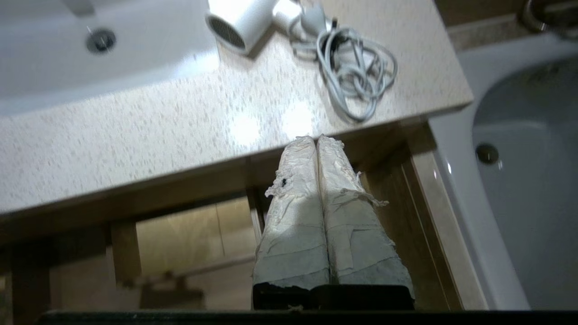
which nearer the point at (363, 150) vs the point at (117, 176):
The point at (117, 176).
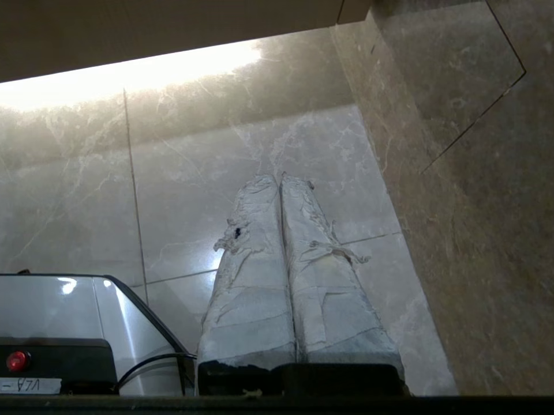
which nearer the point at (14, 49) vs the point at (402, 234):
The point at (14, 49).
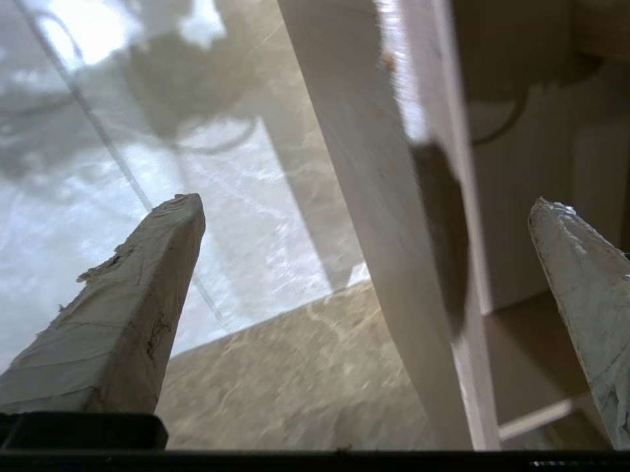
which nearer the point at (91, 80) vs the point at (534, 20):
The point at (534, 20).
